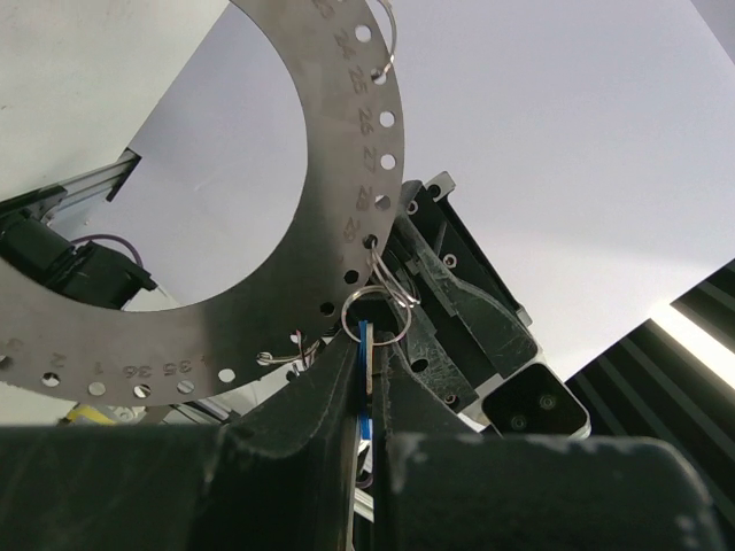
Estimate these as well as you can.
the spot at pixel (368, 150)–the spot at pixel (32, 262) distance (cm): 49.7
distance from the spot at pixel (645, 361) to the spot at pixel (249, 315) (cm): 265.3
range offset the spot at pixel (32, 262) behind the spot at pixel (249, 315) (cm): 35.0
